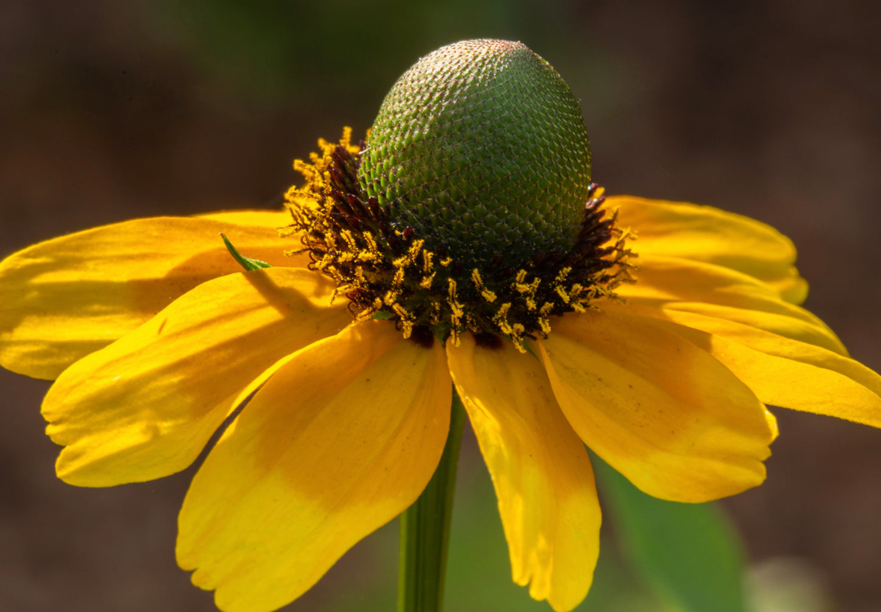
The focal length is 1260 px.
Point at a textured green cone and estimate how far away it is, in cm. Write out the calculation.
Pixel: (482, 152)
Endpoints: (392, 89), (579, 223)
Size in the image = sqrt((579 - 392)**2 + (223 - 89)**2) = 230 px
Actual size ~ 1.8 cm
Depth = focal length * actual size / size in the image = 1260 * 1.8 / 230 = 9.9 cm
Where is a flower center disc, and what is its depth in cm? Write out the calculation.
Pixel: (464, 202)
Endpoints: (290, 228), (594, 186)
Size in the image = sqrt((594 - 290)**2 + (228 - 186)**2) = 307 px
Actual size ~ 2.4 cm
Depth = focal length * actual size / size in the image = 1260 * 2.4 / 307 = 9.9 cm
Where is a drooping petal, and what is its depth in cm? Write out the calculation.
Pixel: (182, 373)
Endpoints: (58, 458), (322, 278)
Size in the image = sqrt((322 - 58)**2 + (458 - 278)**2) = 320 px
Actual size ~ 2.3 cm
Depth = focal length * actual size / size in the image = 1260 * 2.3 / 320 = 9.1 cm
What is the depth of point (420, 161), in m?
0.096
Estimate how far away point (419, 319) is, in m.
0.096
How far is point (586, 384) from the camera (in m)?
0.096
